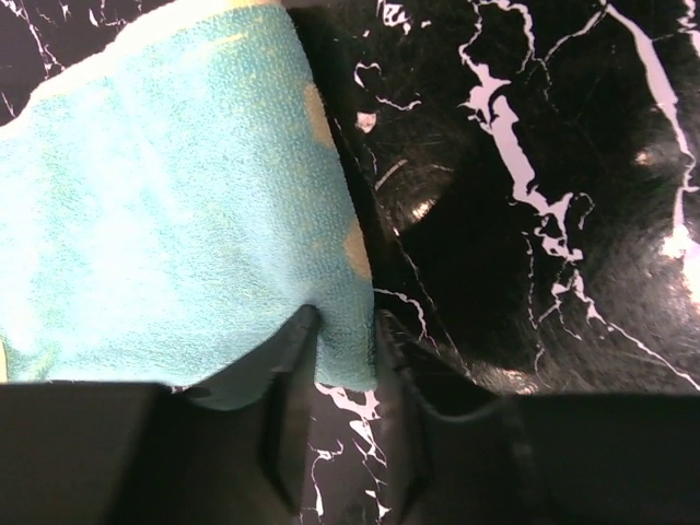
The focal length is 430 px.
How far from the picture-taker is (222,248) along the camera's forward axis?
0.506 ft

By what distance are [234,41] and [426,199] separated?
7.1cm

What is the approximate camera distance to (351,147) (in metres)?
0.137

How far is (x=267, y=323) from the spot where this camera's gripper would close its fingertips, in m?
0.031

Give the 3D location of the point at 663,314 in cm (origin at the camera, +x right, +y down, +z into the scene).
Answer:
(8.4, 1.3, 11.4)

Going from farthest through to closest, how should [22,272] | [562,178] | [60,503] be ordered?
[22,272], [562,178], [60,503]

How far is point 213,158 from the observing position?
13.7cm

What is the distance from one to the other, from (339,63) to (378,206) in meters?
0.045

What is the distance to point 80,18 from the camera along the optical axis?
169 mm

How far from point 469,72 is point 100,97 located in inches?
4.94

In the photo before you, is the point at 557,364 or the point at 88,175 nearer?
the point at 557,364

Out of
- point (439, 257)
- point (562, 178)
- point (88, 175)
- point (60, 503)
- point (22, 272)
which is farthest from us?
point (22, 272)

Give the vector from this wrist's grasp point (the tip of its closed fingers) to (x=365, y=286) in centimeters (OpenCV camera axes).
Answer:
(0.7, -1.3, -0.9)

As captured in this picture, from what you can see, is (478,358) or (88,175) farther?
(88,175)

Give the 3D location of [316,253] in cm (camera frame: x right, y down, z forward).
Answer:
(-1.1, -0.4, 13.4)

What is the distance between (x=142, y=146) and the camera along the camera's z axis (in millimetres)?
149

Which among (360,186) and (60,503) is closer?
(60,503)

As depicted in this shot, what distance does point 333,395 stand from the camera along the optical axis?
6.86 inches

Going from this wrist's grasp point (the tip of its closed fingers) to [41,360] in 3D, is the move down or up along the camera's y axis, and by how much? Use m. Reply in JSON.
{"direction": "down", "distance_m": 0.031}

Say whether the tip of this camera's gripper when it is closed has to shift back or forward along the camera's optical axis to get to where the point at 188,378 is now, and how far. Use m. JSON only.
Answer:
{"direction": "forward", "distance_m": 0.038}

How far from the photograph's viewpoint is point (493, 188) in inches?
4.82

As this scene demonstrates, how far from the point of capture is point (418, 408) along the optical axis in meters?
0.067

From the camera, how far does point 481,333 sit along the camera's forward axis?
0.138 m

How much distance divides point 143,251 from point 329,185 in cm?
8.9

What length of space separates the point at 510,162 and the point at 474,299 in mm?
43

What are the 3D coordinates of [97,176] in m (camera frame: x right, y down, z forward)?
(-0.099, -0.035, 0.165)

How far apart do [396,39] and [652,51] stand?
0.063m
